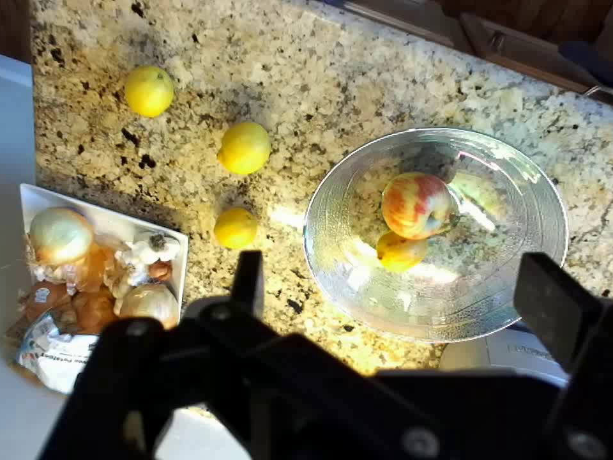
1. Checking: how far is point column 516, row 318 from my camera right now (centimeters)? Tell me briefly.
From where the picture was taken, point column 516, row 318 is about 56.6 centimeters away.
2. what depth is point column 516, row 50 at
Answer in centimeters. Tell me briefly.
The camera is separated from point column 516, row 50 by 94.1 centimeters.
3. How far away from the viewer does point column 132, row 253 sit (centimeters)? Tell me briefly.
The estimated depth of point column 132, row 253 from the camera is 70.4 centimeters.
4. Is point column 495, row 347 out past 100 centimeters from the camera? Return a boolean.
false
